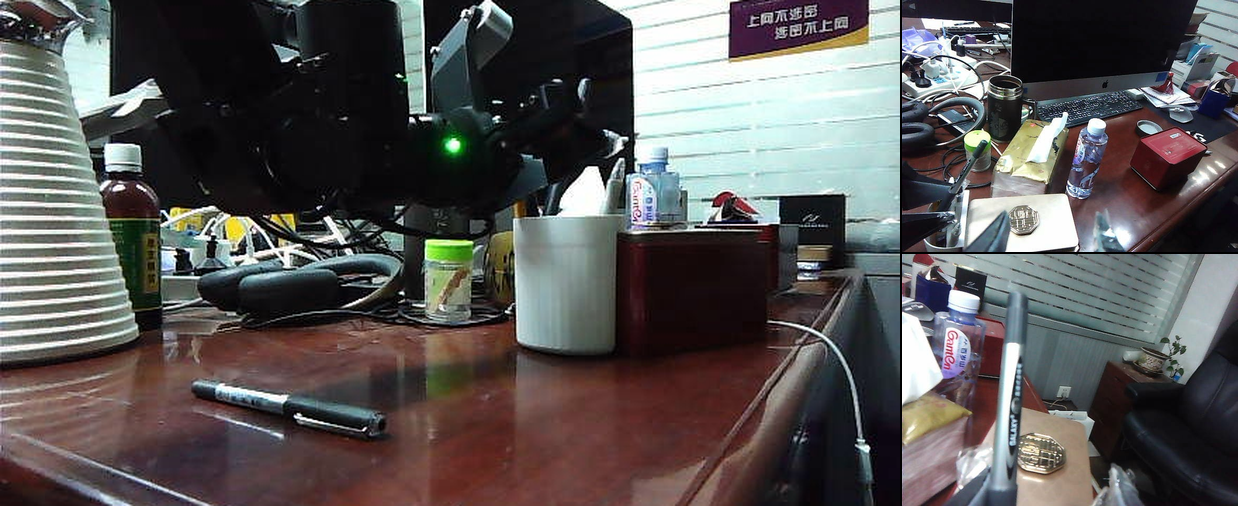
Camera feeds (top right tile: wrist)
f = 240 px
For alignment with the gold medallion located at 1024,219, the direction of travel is left.
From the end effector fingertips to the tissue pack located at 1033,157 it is 350 millimetres.
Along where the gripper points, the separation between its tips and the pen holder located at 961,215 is 147 millimetres.
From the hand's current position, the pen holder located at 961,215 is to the left.
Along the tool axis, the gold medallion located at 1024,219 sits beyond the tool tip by 156 millimetres.
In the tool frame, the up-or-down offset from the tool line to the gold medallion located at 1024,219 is 210 millimetres down.
